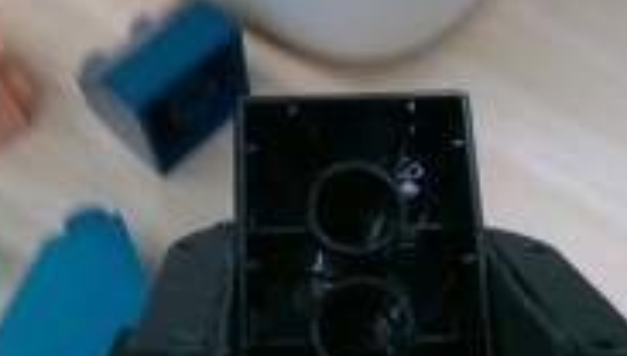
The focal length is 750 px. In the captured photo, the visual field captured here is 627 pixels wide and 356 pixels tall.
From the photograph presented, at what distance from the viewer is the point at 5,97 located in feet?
0.59

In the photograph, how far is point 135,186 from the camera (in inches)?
7.27

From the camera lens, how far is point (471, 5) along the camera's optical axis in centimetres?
19.1

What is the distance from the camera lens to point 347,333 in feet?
0.31

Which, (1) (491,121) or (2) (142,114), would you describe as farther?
(1) (491,121)

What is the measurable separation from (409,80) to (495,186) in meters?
0.04

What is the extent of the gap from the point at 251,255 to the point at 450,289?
27 mm

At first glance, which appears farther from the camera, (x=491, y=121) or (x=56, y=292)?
(x=491, y=121)

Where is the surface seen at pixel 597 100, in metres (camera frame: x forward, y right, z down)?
(0.196, 0.073, -0.020)

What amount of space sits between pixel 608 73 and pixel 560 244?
53 millimetres

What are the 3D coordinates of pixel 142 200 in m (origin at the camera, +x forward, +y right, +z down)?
(0.183, -0.042, 0.006)

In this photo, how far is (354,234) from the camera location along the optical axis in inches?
4.09

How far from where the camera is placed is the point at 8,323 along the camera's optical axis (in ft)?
0.44

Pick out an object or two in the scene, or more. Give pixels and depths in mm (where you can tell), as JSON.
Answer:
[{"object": "black brick", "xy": [361, 278]}, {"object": "dark blue brick", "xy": [166, 83], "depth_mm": 161}]

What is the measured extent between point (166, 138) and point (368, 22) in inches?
2.19

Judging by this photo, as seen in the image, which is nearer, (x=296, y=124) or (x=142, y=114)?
(x=296, y=124)

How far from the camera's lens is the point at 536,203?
0.18 m

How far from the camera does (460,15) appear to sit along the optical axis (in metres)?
0.19
